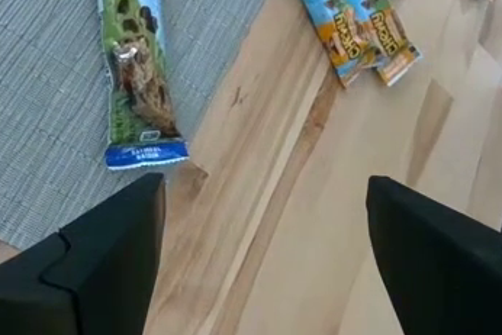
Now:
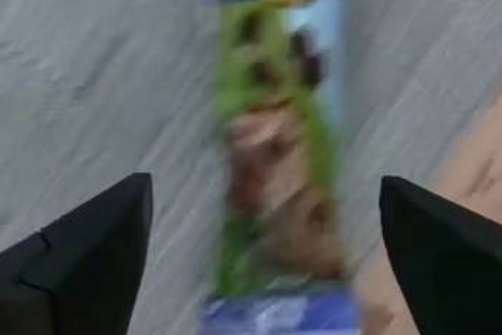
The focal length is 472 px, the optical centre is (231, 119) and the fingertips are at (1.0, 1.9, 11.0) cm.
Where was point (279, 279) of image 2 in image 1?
[145, 132]
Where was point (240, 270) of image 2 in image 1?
[125, 122]
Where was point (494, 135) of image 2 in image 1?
[238, 75]
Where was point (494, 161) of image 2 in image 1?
[240, 89]
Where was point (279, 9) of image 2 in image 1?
out of view
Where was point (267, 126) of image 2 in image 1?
[134, 47]
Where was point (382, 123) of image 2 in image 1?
[185, 64]
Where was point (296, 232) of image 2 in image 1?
[151, 100]
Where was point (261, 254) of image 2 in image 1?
[135, 112]
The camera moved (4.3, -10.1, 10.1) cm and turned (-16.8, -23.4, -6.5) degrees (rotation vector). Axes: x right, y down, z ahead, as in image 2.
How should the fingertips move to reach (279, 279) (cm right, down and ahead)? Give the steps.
In image 1: (145, 132)
Lens distortion: small
Without the rotation = (145, 132) rotated by (16.8, 23.4, 6.5) degrees = (350, -11)
Shift in y = -11 − 279 = -290 px
Pixels from centre = -11 − 119 = -130 px
Depth = (focal length × move down − pixels from centre × move ahead) / shift = (472 × (-10.1) − (-130) × 10.1) / (-290) = (-4767.2 − (-1313)) / (-290) = -3454.2 / (-290) = 11.9 cm
Right of the camera = (x − centre x) × depth / focal length = (279 − 231) × 11.9 / 472 = 1.2 cm
Down from the camera = (y − centre y) × depth / focal length = (279 − 119) × 11.9 / 472 = 4.0 cm
From the fingertips = (right, down, depth) − fingertips = (1.2, 4.0, 11.9) − (1.0, 1.9, 11.0) = (0.2, 2.1, 0.9) cm
Would closing now pinch that exact spot? no
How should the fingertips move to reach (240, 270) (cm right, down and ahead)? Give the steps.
In image 1: (125, 122)
Lens distortion: small
Without the rotation = (125, 122) rotated by (16.8, 23.4, 6.5) degrees = (330, -23)
Shift in y = -23 − 270 = -293 px
Pixels from centre = -23 − 119 = -142 px
Depth = (focal length × move down − pixels from centre × move ahead) / shift = (472 × (-10.1) − (-142) × 10.1) / (-293) = (-4767.2 − (-1434.2)) / (-293) = -3333 / (-293) = 11.4 cm
Right of the camera = (x − centre x) × depth / focal length = (240 − 231) × 11.4 / 472 = 0.2 cm
Down from the camera = (y − centre y) × depth / focal length = (270 − 119) × 11.4 / 472 = 3.6 cm
From the fingertips = (right, down, depth) − fingertips = (0.2, 3.6, 11.4) − (1.0, 1.9, 11.0) = (-0.8, 1.7, 0.4) cm
Would closing now pinch that exact spot? no
